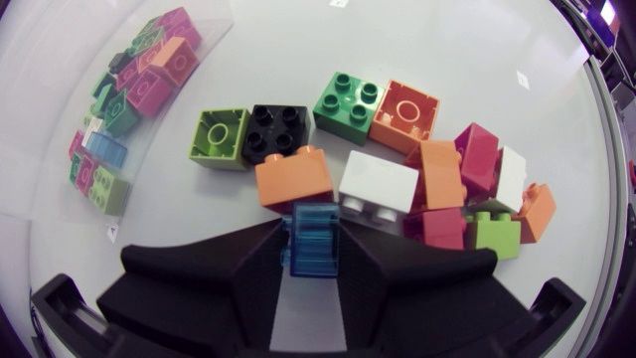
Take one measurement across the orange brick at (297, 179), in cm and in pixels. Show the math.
Real span ≈ 3.2 cm
Endpoints: (257, 191), (328, 171)
Apparent span = sqrt((328 - 257)^2 + (191 - 171)^2) = 74 px
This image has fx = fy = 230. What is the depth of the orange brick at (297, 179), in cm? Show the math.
Distance from the camera = focal length * real span / apparent span = 230 * 3.2 / 74 = 9.9 cm
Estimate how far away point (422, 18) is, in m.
0.161
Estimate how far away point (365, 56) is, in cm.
15.1
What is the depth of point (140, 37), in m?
0.101
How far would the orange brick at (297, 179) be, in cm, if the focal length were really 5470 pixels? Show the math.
Distance from the camera = focal length * real span / apparent span = 5470 * 3.2 / 74 = 236.5 cm
